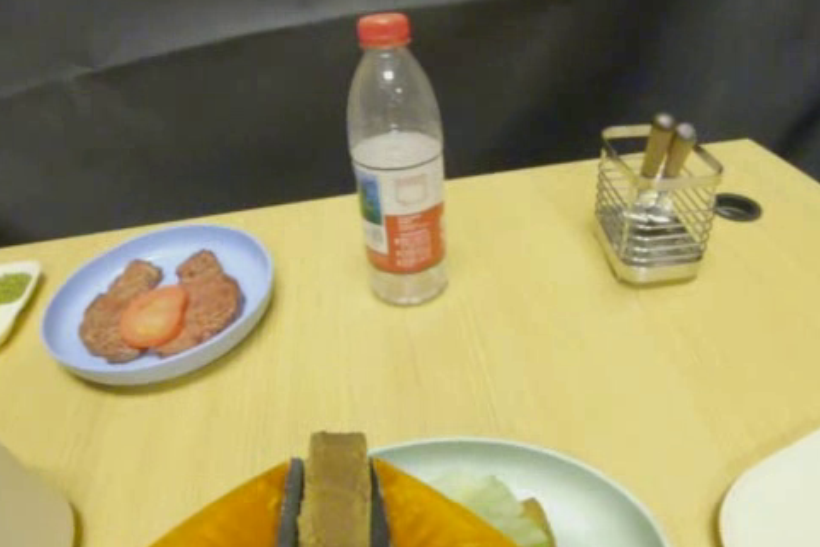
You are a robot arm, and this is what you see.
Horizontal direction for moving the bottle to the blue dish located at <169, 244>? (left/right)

Left

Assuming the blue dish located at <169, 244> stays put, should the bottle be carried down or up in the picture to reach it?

Down

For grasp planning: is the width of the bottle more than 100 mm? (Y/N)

N

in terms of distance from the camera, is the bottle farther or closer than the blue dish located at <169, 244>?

Closer

